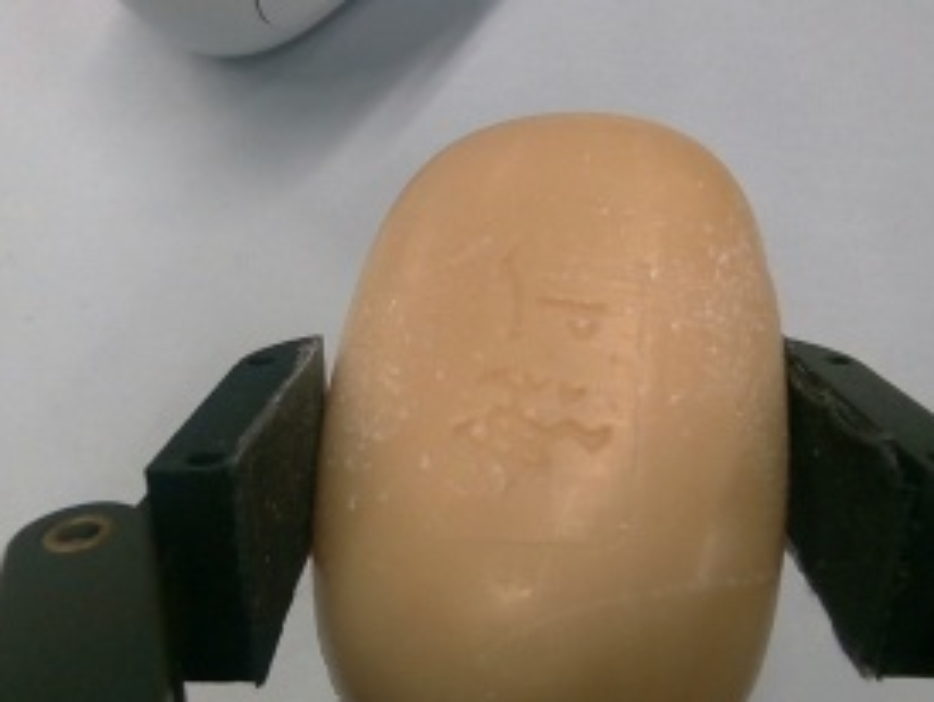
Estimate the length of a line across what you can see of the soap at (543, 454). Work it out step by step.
Actual span ≈ 5.7 cm
Edge pixels: (320, 441), (786, 470)
Span in the image = √((786 − 320)² + (470 − 441)²) = 467 px
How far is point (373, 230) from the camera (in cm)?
21.3
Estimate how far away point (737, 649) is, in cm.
8.2
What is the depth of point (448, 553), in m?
0.08
